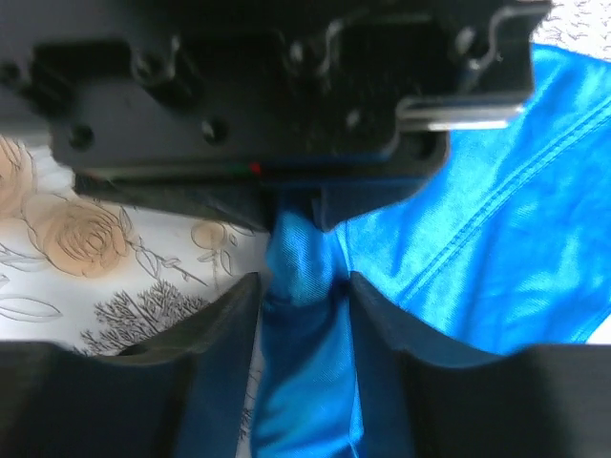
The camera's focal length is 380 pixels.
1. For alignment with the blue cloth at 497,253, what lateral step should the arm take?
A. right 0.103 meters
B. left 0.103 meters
A. right 0.103 meters
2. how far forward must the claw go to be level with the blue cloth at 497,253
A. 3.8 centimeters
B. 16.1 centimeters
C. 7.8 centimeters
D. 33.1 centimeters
A. 3.8 centimeters
